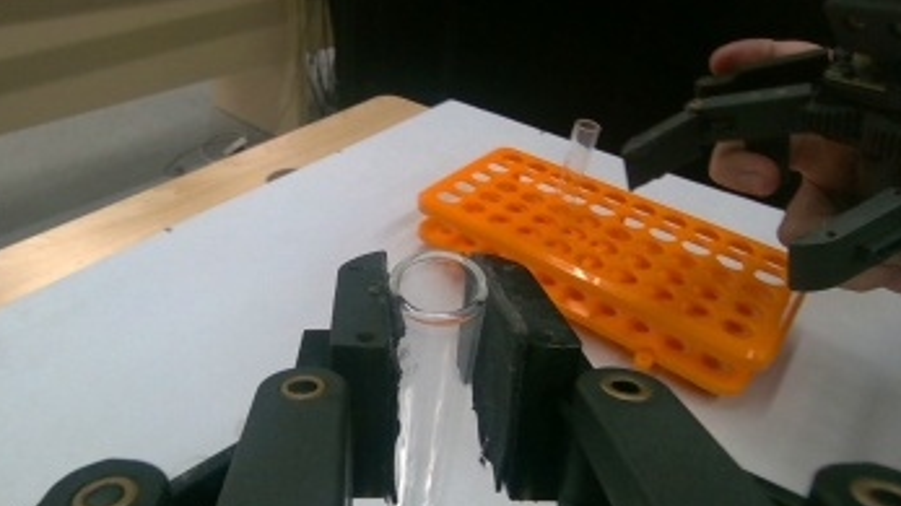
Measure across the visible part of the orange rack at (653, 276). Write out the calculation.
Actual span ≈ 24.0 cm
Edges: (420, 195), (783, 338)
Apparent span = √((783 - 420)² + (338 - 195)²) = 390 px
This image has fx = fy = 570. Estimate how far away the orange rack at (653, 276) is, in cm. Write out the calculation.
Distance = focal length × actual span / apparent span = 570 × 24.0 / 390 = 35.1 cm
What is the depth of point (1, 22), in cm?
125.8
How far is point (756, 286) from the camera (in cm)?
34.5
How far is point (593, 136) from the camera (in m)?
0.358
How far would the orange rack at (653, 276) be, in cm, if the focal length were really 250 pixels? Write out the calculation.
Distance = focal length × actual span / apparent span = 250 × 24.0 / 390 = 15.4 cm
